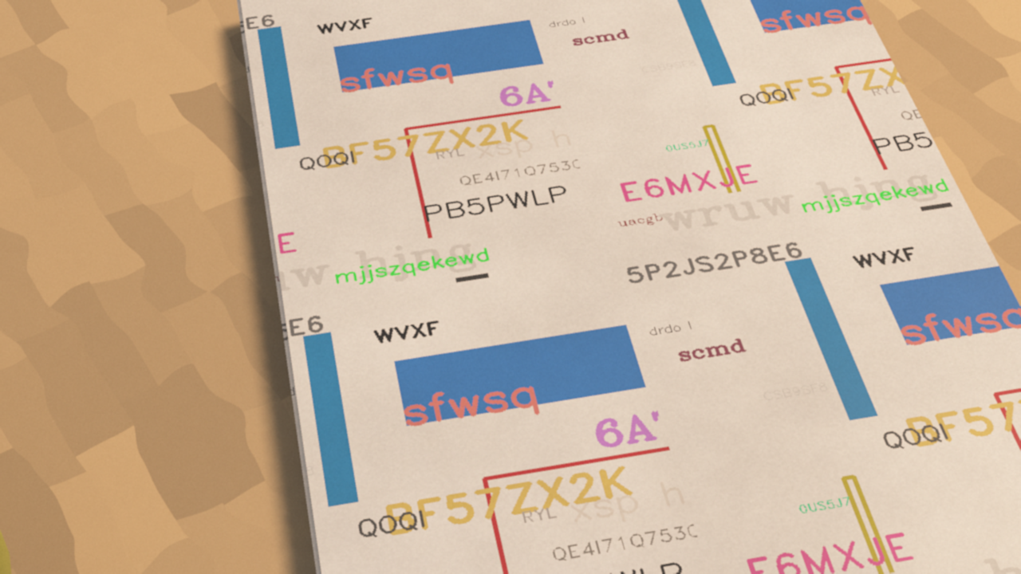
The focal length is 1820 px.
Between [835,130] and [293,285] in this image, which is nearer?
[293,285]

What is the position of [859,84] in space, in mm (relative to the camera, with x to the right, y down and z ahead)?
(89, -52, 464)

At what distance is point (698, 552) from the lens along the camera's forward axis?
0.366 m

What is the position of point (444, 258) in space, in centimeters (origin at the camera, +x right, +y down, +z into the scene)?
(-1.5, -0.7, 42.5)

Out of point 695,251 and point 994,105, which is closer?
point 695,251

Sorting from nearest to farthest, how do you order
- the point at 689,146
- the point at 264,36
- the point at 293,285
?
the point at 293,285, the point at 689,146, the point at 264,36

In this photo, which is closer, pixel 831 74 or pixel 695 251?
pixel 695 251

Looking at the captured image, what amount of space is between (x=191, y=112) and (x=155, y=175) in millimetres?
25

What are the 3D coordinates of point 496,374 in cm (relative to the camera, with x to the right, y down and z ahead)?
(-0.3, 1.9, 40.0)

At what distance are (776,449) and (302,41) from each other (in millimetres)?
178

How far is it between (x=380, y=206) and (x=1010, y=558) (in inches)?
6.60

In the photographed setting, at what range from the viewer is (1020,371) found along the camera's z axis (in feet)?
1.302

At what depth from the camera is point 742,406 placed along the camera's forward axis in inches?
15.44

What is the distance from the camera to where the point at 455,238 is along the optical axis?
1.408 ft

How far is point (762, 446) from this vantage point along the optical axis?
384 mm

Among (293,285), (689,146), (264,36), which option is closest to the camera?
(293,285)

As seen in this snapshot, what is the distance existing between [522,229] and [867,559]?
0.117 m

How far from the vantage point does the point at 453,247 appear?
42.7cm

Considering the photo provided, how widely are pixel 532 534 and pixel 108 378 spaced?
0.360ft

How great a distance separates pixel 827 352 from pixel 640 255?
0.165 feet

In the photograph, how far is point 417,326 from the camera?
0.410 m

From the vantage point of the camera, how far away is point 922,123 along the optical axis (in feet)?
1.486

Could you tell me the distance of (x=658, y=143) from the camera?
1.477ft
